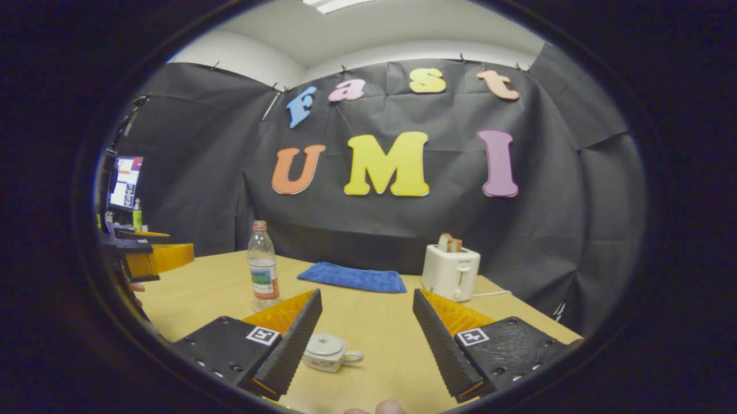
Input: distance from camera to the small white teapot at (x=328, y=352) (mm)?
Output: 175
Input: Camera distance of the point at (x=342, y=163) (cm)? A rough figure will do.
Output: 86
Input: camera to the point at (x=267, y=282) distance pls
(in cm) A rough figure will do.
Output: 33
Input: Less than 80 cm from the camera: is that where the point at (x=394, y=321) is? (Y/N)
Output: Y
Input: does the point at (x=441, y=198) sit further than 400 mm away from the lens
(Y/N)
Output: Y
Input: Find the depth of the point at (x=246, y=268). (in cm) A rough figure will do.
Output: 61
